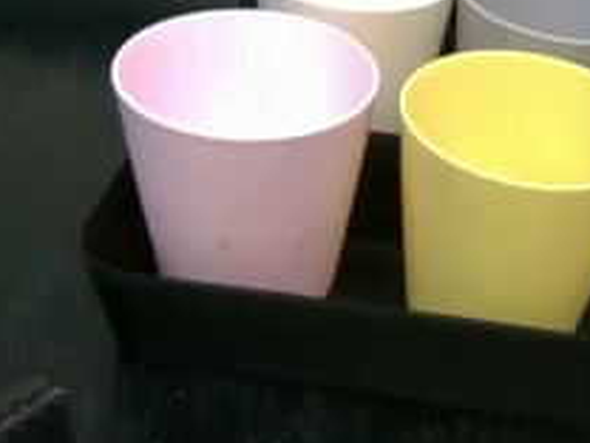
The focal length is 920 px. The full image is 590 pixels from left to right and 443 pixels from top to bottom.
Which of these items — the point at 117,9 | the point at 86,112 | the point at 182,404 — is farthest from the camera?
the point at 117,9

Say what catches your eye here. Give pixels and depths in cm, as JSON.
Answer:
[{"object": "black tray", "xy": [514, 381], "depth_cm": 27.0}, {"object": "yellow cup", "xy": [523, 186], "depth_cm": 23.5}]

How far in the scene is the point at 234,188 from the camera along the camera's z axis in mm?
256

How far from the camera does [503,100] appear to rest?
0.286m

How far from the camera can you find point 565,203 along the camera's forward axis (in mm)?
237

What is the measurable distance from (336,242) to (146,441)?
0.080m

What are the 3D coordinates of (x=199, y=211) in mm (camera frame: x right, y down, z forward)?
(-25, -3, 265)

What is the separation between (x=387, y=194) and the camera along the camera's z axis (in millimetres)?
332

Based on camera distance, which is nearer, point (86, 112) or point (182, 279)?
point (182, 279)

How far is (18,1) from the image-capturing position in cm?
49.4

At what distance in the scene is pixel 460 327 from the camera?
0.259 meters

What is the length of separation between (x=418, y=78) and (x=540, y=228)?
5.9 centimetres

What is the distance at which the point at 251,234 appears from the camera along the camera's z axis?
268 millimetres

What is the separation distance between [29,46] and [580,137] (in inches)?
11.12

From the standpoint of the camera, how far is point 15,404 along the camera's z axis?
96 mm

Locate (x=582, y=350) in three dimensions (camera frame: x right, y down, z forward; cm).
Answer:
(8.2, 3.7, 25.5)

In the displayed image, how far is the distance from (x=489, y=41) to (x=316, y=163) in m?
0.094
